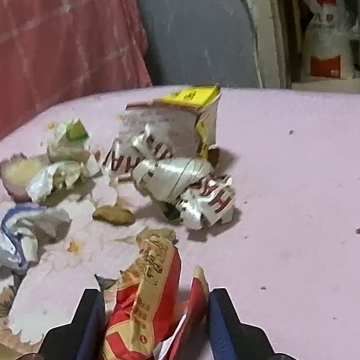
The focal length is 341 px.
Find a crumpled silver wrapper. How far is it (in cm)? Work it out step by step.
Position in the image: (182, 180)
Edges: (135, 183), (201, 179)
Span in the image = √((201 - 135)² + (183 - 179)²) = 66 px
Real span ≈ 3.3 cm
Depth = focal length × real span / span in the image = 341 × 3.3 / 66 = 17.1 cm
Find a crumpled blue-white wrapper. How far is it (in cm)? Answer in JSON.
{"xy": [21, 235], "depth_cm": 16.9}
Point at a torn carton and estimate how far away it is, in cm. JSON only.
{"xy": [182, 113], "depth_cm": 18.3}
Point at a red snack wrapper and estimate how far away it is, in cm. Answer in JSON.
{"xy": [148, 318], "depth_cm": 9.5}
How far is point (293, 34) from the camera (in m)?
1.25
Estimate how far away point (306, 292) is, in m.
0.12
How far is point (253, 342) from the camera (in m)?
0.09
